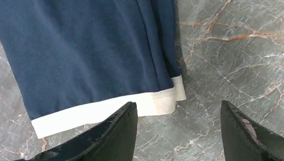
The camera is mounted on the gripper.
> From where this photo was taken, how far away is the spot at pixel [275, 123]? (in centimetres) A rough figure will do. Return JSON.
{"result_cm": 15}
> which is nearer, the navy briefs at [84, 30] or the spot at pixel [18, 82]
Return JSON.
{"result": "navy briefs at [84, 30]"}
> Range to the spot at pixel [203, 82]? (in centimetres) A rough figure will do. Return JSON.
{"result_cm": 17}
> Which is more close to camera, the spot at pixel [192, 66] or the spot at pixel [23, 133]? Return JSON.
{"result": "spot at pixel [192, 66]"}
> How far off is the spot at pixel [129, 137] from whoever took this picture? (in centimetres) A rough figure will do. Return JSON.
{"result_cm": 13}
